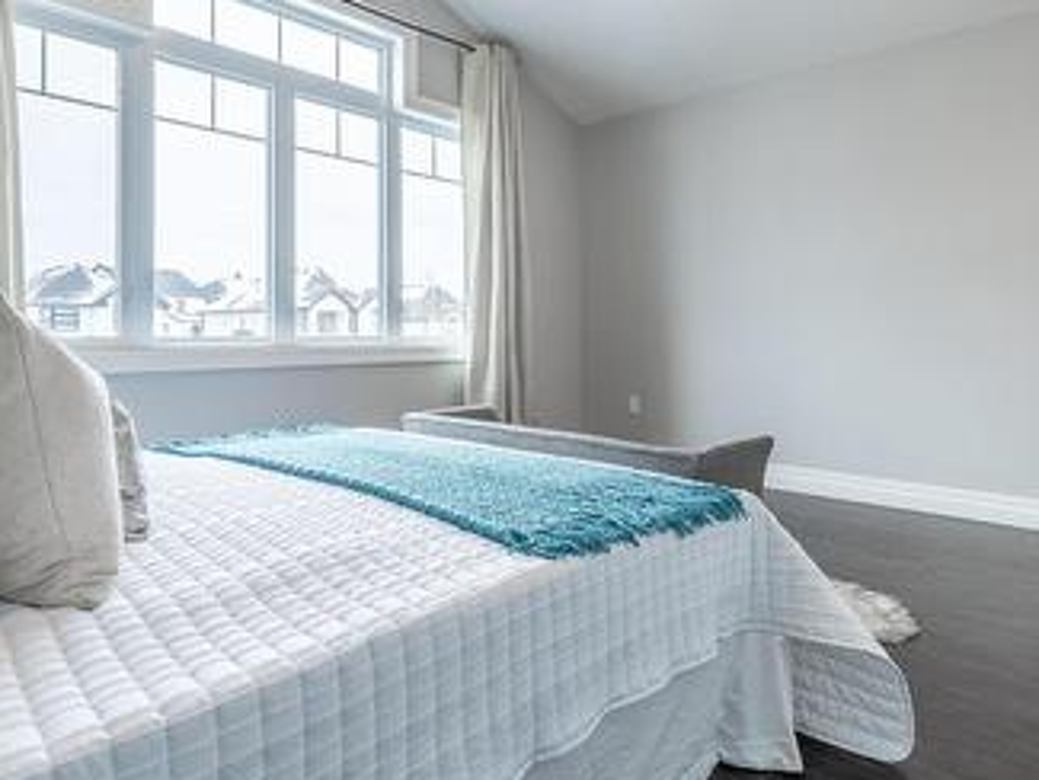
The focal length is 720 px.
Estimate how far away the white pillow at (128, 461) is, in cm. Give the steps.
Edges: (118, 399), (135, 541)
Real size ≈ 25.9 cm
Size in pixels = √((135 - 118)² + (541 - 399)²) = 143 px
Distance = focal length · real size / size in pixels = 720 · 25.9 / 143 = 130.4 cm
